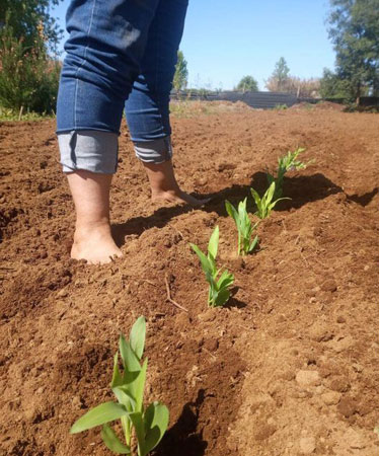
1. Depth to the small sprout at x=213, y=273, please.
Roughly 119.5 cm
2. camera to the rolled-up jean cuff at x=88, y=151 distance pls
Roughly 127.2 cm
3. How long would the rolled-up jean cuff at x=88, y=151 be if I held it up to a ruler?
Roughly 14.7 cm
